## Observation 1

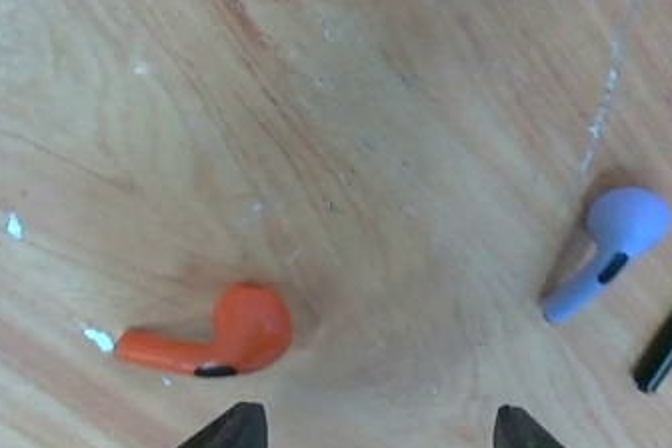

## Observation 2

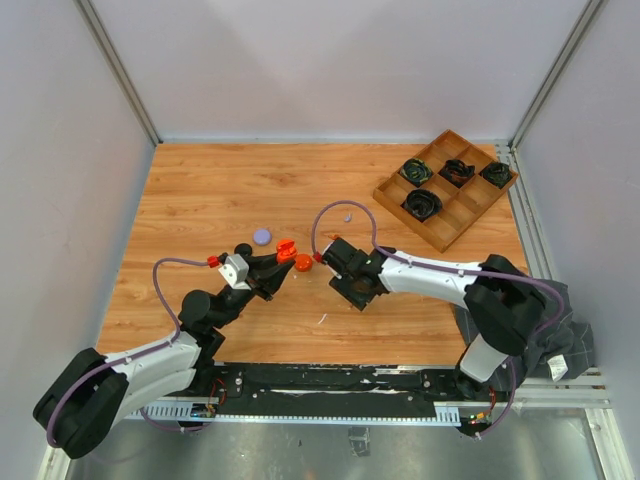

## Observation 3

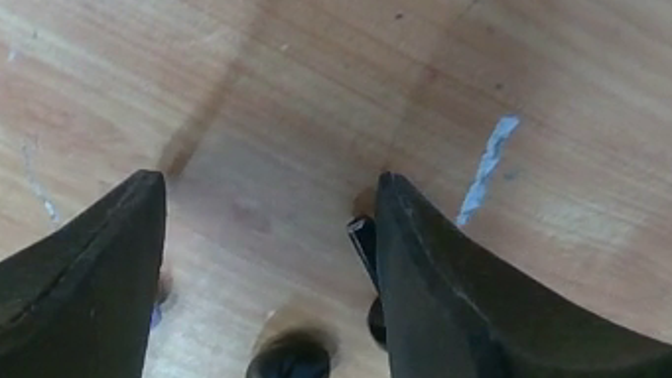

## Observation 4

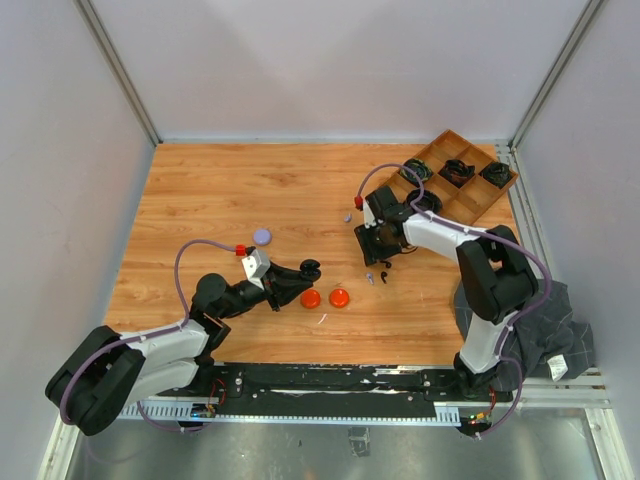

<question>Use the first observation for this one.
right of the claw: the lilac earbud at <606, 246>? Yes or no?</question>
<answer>Yes</answer>
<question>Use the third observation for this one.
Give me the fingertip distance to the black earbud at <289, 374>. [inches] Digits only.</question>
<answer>1.8</answer>
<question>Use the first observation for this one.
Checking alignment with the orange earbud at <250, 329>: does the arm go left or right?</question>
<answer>left</answer>
